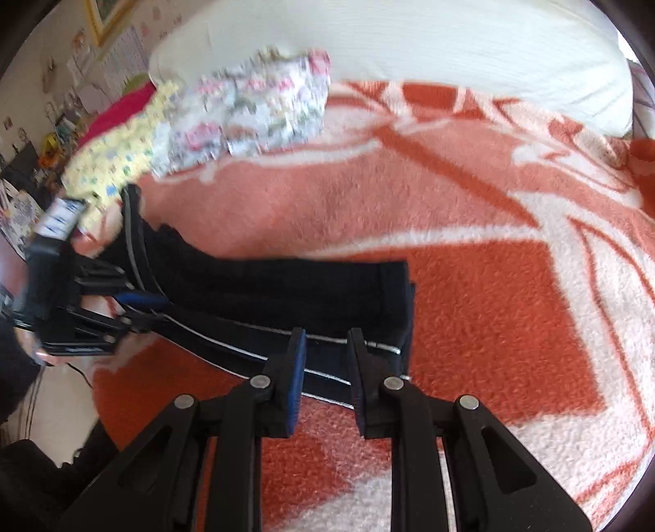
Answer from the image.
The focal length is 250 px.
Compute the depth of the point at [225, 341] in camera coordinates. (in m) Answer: 0.167 metres.
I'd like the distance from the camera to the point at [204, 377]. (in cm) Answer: 20.2 centimetres.
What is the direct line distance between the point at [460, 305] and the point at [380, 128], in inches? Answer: 13.7 inches.
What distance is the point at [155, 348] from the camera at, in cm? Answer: 23.7 centimetres.
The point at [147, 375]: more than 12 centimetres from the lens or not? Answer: Yes.
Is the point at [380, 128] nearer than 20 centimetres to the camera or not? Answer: No.
